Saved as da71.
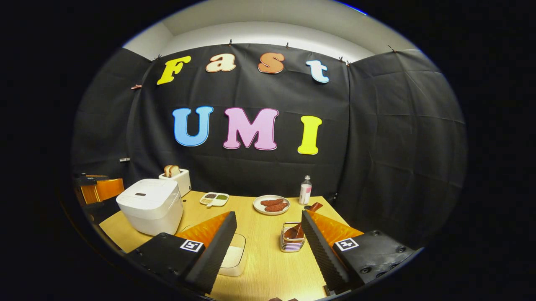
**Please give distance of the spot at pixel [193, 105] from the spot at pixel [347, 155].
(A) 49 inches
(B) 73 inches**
(A) 49 inches

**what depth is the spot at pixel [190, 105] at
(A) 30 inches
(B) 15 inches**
(A) 30 inches

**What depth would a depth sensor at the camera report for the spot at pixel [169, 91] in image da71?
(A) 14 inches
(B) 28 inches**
(B) 28 inches

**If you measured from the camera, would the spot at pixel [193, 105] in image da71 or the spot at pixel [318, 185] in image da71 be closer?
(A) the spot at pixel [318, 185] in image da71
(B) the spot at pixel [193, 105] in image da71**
(B) the spot at pixel [193, 105] in image da71

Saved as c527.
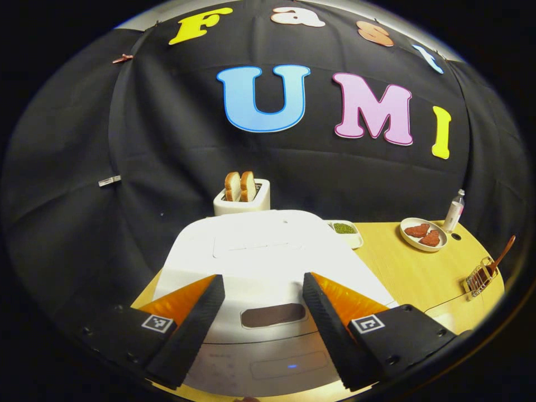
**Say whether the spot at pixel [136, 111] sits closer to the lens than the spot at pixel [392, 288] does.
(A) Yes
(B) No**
(B) No

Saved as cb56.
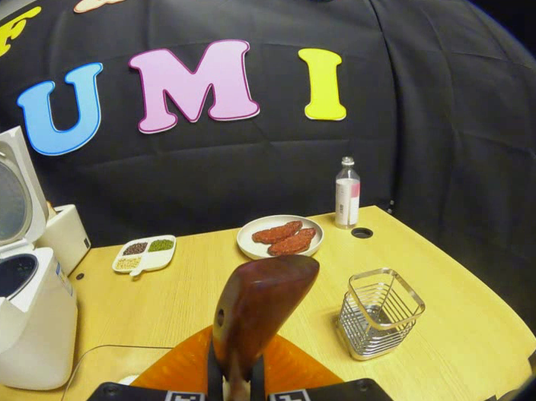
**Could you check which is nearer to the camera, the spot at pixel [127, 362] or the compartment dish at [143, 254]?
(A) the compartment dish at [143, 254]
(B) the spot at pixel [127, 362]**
(B) the spot at pixel [127, 362]

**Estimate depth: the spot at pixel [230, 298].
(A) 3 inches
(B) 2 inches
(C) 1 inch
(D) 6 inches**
(A) 3 inches

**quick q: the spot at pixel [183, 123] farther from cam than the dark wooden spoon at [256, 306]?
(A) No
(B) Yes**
(B) Yes

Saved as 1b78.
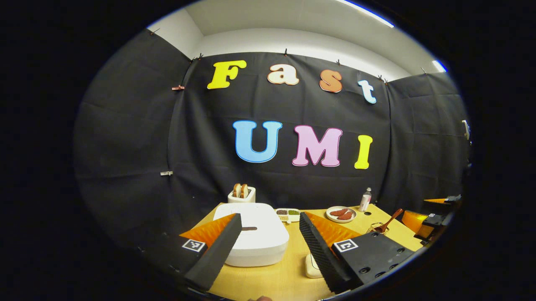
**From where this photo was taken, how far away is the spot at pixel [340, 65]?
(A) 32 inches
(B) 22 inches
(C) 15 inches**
(A) 32 inches

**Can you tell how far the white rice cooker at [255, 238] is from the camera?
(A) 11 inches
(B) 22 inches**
(A) 11 inches

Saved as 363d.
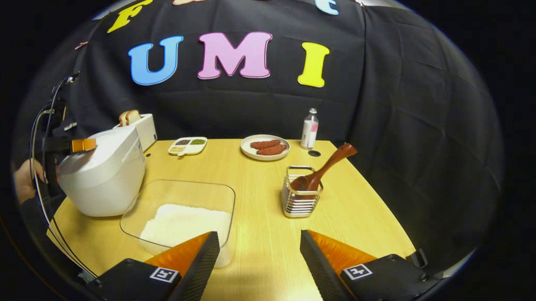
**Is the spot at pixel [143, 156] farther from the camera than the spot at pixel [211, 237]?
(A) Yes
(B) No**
(A) Yes

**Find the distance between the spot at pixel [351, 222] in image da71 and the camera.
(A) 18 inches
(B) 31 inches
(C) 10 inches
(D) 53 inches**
(B) 31 inches

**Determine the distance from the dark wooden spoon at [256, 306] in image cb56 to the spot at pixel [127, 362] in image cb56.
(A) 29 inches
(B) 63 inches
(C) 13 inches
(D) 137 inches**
(C) 13 inches

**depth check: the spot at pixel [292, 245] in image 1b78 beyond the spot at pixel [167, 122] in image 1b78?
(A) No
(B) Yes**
(A) No

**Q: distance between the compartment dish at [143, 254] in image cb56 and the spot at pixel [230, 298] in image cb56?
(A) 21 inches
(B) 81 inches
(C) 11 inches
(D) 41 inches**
(A) 21 inches

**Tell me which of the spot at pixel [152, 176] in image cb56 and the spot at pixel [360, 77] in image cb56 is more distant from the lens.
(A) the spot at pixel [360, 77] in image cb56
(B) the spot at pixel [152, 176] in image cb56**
(A) the spot at pixel [360, 77] in image cb56

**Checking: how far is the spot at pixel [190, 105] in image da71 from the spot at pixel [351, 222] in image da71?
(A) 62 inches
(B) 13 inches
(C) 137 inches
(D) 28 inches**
(A) 62 inches

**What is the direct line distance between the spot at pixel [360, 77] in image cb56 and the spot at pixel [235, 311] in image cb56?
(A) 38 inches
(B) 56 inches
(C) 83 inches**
(A) 38 inches

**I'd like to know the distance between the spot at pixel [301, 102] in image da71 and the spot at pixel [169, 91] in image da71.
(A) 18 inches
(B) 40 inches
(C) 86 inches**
(B) 40 inches

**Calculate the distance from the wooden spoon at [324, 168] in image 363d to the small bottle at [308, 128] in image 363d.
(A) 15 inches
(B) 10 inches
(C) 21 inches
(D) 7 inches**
(A) 15 inches

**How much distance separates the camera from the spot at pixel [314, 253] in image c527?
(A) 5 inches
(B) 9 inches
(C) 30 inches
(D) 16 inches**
(B) 9 inches

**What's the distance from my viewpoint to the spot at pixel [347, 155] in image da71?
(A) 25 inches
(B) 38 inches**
(B) 38 inches

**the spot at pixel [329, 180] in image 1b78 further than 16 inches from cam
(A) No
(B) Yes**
(B) Yes

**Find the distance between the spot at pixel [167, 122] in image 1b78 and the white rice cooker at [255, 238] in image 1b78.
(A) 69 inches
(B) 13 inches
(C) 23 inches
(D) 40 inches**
(D) 40 inches

